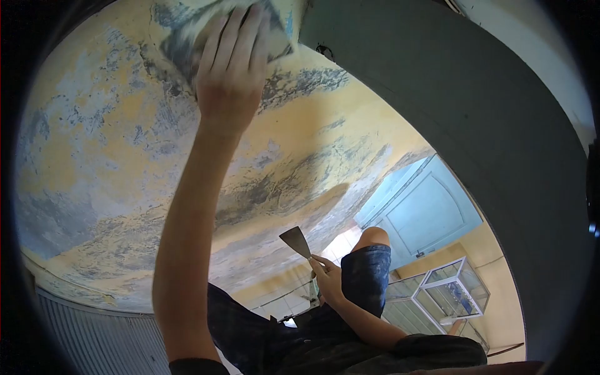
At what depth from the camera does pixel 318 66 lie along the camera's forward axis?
0.283 meters

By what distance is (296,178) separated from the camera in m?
0.570

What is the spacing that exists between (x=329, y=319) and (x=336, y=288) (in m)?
0.165

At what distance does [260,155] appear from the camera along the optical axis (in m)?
0.407

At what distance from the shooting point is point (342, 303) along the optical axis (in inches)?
16.11

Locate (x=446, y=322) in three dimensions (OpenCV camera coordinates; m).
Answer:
(1.355, 1.311, 1.143)

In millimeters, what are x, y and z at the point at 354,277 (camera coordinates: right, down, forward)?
(137, 259, 507)

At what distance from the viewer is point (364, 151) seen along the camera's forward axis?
0.654 meters

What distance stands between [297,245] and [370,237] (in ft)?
0.744

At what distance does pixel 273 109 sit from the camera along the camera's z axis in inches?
12.68

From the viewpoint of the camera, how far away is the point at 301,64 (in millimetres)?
264

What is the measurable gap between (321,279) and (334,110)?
0.415 meters

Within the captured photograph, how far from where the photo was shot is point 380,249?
525 mm

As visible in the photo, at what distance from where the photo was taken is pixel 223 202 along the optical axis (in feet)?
1.549

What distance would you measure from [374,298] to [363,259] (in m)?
0.125

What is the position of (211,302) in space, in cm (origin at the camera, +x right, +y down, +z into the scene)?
(-27.6, 33.0, 43.1)
